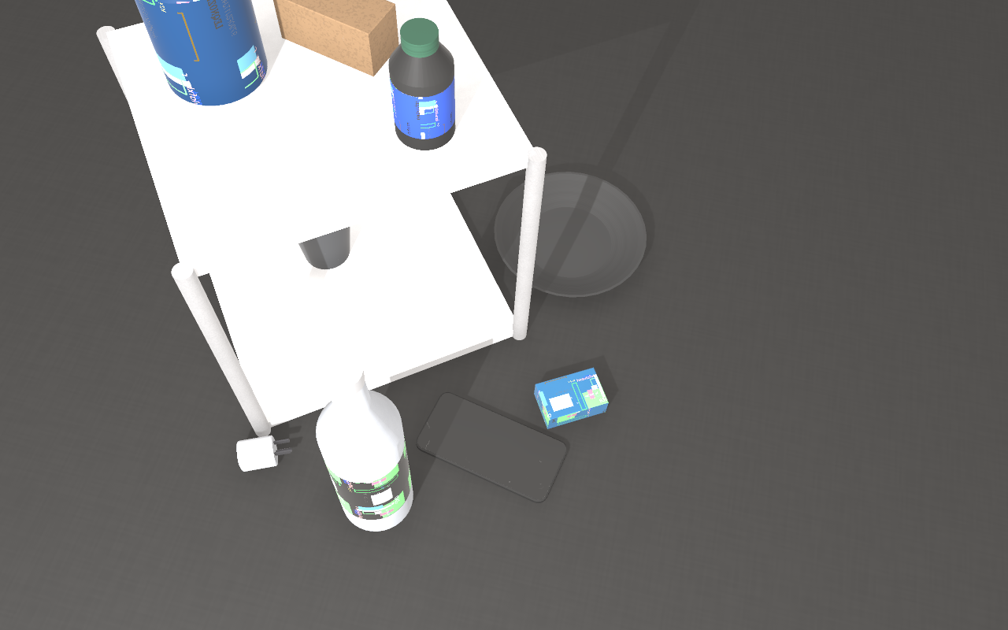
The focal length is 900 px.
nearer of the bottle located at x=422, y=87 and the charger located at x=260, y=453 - The bottle
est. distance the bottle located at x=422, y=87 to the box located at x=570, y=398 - 415 millimeters
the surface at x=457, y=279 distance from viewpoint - 1088 millimeters
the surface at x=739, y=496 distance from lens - 978 millimeters
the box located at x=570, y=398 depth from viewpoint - 1000 millimeters
